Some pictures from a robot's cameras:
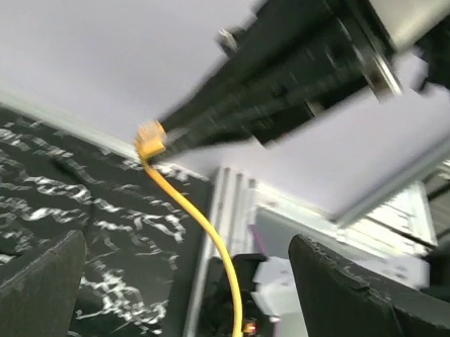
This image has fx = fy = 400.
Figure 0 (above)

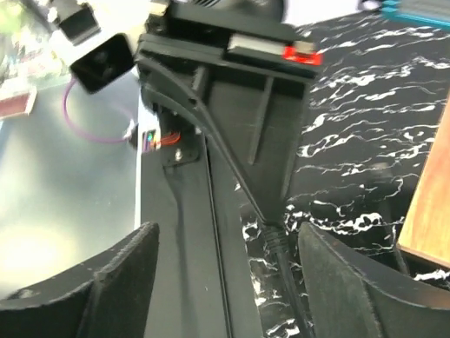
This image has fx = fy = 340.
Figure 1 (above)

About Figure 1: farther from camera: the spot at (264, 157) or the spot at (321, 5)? the spot at (321, 5)
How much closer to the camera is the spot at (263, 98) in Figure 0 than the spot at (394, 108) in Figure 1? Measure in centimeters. 40.5 centimetres
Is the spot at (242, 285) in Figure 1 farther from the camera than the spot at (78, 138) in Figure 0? no
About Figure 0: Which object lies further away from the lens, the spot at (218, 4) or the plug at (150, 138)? the spot at (218, 4)
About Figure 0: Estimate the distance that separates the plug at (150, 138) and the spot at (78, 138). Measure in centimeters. 54.3 centimetres
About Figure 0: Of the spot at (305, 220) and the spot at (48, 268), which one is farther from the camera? the spot at (305, 220)
